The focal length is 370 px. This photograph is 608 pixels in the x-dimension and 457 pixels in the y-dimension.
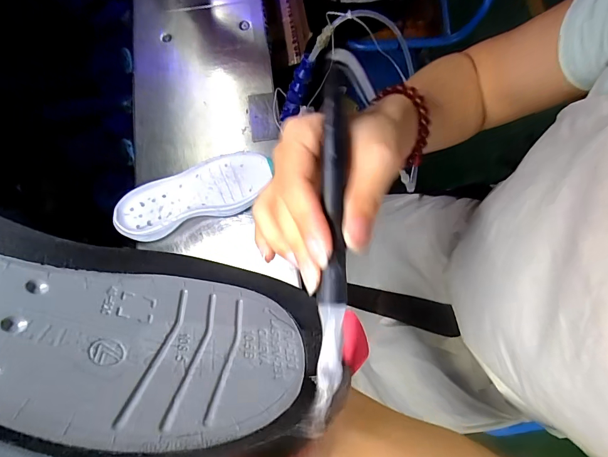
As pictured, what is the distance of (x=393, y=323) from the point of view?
0.424 metres

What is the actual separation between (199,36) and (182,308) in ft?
1.915

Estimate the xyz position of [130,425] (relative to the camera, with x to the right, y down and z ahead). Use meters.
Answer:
(-0.065, 0.073, 0.138)

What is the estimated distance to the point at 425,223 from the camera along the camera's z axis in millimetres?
431

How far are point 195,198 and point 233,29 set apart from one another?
322 mm

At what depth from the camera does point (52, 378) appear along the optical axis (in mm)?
137

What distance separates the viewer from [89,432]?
0.129 m

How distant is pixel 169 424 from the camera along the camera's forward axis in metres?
0.146

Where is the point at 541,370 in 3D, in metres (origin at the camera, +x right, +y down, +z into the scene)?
(0.142, 0.084, 0.221)

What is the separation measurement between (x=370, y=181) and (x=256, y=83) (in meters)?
0.494

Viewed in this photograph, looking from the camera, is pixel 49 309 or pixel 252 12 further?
pixel 252 12

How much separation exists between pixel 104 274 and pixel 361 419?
0.548ft

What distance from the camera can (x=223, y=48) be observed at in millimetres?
630

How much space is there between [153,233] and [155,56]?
0.322 metres

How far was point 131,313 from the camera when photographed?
0.178 metres

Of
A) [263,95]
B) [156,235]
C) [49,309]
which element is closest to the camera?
[49,309]

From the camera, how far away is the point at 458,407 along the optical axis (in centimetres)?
44.1

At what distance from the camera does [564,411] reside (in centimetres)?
21.0

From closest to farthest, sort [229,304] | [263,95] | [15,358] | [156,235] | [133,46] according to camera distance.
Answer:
[15,358] < [229,304] < [156,235] < [263,95] < [133,46]

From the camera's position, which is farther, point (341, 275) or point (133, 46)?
point (133, 46)

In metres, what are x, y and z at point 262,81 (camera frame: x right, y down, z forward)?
(-0.070, -0.245, 0.617)

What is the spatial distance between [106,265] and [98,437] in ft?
0.273

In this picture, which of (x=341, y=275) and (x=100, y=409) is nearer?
(x=100, y=409)
